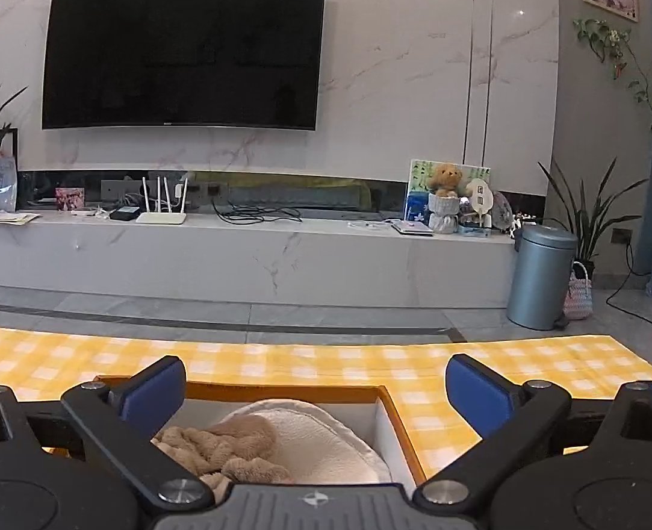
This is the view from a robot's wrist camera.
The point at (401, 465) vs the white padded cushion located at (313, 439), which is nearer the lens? point at (401, 465)
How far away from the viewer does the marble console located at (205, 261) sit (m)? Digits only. 1.7
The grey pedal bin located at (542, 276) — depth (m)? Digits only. 1.6
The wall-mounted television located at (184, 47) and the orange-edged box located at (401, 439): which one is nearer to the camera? orange-edged box
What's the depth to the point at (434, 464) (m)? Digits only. 0.4
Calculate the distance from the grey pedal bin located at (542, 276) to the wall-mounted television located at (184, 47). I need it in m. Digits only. 1.6
